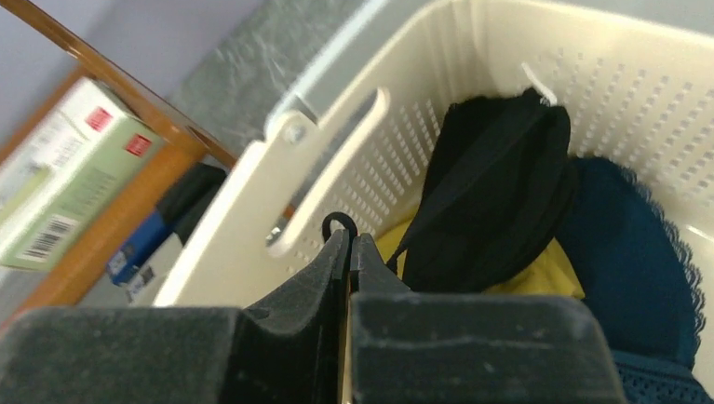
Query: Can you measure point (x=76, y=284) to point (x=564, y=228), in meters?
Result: 0.321 m
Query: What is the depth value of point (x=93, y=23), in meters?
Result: 0.419 m
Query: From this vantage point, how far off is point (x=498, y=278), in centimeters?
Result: 26.6 cm
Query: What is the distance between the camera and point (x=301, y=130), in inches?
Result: 7.9 in
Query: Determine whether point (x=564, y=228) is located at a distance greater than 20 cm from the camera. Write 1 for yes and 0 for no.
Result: 1
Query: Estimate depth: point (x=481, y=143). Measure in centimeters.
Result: 26.8 cm
